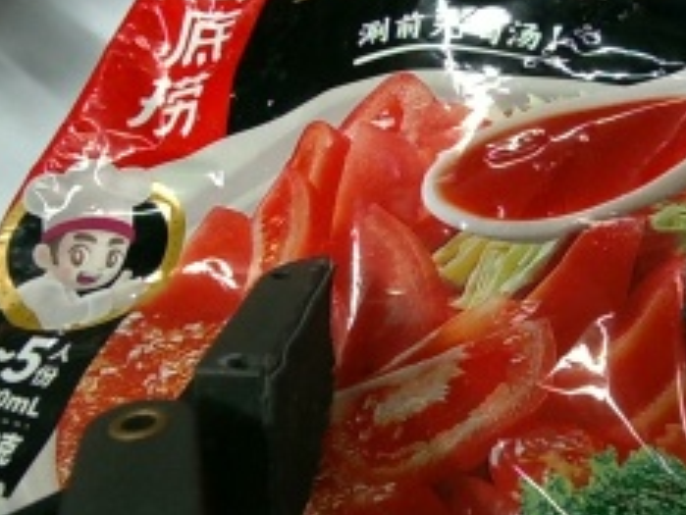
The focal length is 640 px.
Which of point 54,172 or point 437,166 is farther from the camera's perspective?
point 54,172

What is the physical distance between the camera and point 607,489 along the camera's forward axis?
0.237ft

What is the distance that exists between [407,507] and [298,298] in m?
0.030

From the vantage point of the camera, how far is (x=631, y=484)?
0.072 metres

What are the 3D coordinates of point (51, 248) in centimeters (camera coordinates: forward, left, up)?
(12.7, 5.4, 0.2)

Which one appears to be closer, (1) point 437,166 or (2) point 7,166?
(1) point 437,166

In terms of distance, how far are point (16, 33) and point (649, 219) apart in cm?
25.6

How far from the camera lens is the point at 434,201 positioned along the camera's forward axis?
0.093 meters

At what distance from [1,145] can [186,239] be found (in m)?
0.142

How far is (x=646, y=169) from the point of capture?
0.276 feet

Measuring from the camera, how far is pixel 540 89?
3.69 inches

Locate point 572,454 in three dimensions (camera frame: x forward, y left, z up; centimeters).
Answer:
(7.5, -2.8, -2.4)

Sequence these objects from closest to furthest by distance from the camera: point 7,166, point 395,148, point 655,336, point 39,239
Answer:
point 655,336 → point 395,148 → point 39,239 → point 7,166

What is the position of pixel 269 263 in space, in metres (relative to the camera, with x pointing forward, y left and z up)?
(0.103, 0.011, -0.001)

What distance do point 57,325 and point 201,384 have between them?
2.21 inches

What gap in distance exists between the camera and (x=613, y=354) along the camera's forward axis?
0.078 metres

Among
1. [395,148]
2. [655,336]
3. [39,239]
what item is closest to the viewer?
[655,336]

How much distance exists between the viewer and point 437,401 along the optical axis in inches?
3.25

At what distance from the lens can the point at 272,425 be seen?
6.9cm

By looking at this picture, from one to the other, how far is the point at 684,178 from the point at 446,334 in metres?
0.039

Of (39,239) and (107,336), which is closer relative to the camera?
(107,336)

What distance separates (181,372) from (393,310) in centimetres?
3.4

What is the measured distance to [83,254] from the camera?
4.85 inches
